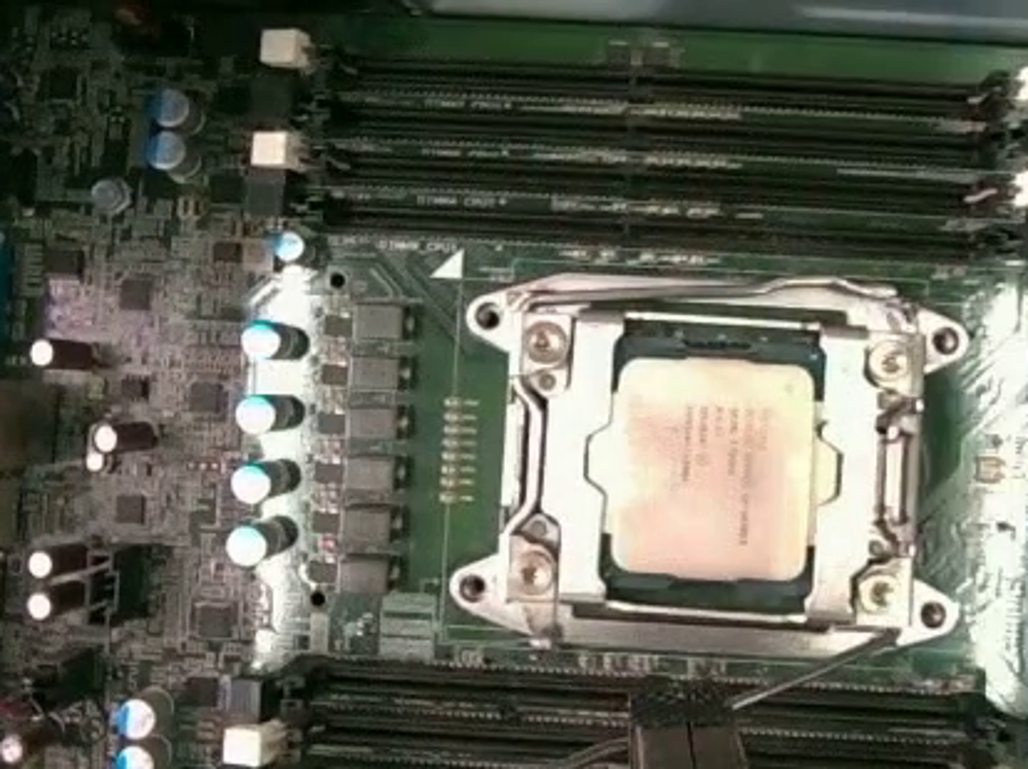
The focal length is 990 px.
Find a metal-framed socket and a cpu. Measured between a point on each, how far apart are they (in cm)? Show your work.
Metal-framed socket: pixel (535, 460), depth ≈ 19.8 cm
Cpu: pixel (703, 465), depth ≈ 19.4 cm
Gap in the image plane ≈ 3.4 cm
Depth gap = 19.8 - 19.4 = 0.4 cm
Straight-line distance = sqrt(gap in the image plane^2 + depth gap^2) = sqrt(3.4^2 + 0.4^2) = 3.4 cm
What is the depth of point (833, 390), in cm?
19.6
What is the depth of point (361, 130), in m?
0.202
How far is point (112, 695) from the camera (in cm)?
20.2
